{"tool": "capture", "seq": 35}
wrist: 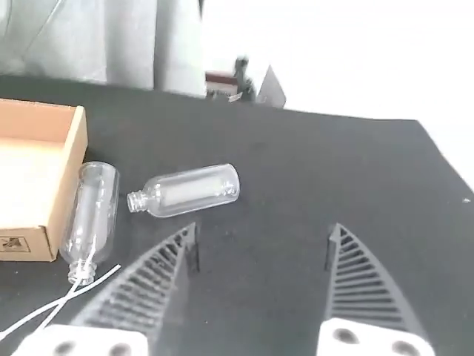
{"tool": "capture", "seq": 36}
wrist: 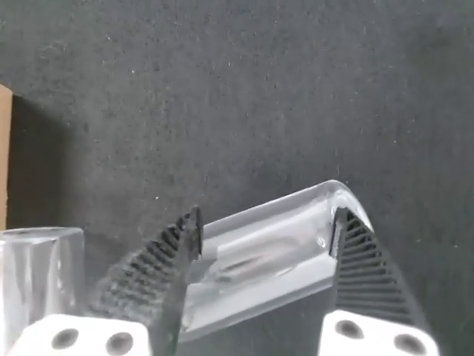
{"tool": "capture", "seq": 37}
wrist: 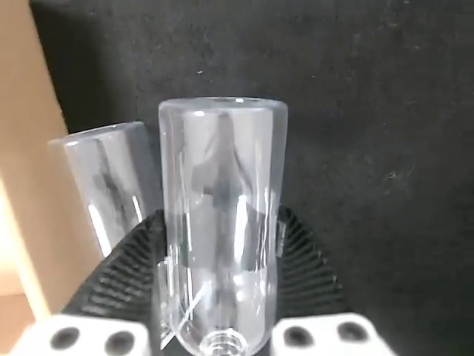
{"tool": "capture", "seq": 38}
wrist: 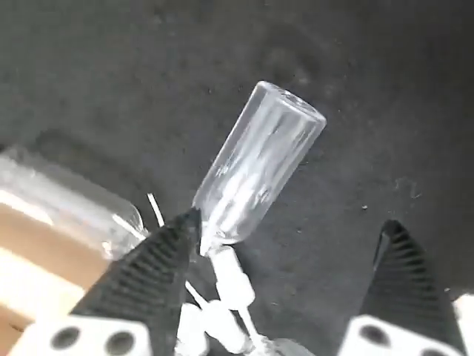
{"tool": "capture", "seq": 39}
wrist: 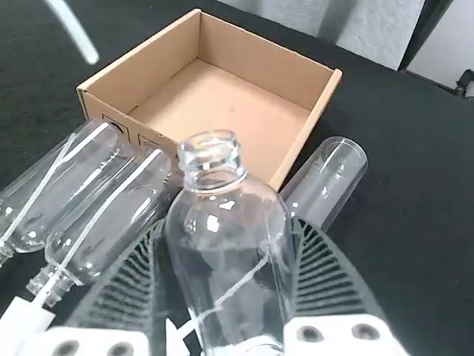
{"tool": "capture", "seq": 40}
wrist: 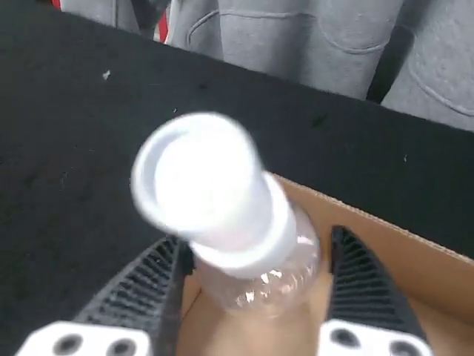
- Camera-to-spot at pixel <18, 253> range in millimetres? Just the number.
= 197
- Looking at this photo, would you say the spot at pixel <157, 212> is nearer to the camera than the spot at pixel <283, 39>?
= yes
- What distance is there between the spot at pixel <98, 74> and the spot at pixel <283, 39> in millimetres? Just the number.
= 239
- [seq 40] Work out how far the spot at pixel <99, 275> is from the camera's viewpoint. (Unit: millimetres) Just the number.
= 189
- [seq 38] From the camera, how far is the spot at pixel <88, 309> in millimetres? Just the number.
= 82
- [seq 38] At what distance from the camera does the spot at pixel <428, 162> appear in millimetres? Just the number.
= 200
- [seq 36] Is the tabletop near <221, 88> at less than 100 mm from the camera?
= no
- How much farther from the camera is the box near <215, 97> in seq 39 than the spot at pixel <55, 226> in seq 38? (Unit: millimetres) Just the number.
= 99
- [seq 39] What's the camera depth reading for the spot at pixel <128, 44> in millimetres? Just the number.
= 334
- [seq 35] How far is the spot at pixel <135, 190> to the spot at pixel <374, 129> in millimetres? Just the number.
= 367
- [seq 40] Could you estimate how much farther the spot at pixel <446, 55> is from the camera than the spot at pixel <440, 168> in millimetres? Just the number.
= 119
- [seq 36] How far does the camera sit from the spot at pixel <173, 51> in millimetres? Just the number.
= 167
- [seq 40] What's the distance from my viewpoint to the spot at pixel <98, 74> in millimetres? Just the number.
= 270
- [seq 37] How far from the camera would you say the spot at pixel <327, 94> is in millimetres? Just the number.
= 156
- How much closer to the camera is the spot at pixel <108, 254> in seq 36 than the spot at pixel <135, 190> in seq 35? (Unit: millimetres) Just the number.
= 184
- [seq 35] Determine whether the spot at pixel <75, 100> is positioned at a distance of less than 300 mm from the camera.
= no
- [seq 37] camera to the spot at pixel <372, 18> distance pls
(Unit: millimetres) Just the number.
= 146
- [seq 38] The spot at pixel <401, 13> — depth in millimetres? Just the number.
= 169
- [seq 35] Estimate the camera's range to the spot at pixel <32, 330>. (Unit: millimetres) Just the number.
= 240
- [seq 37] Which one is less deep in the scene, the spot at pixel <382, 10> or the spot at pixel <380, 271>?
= spot at pixel <382, 10>
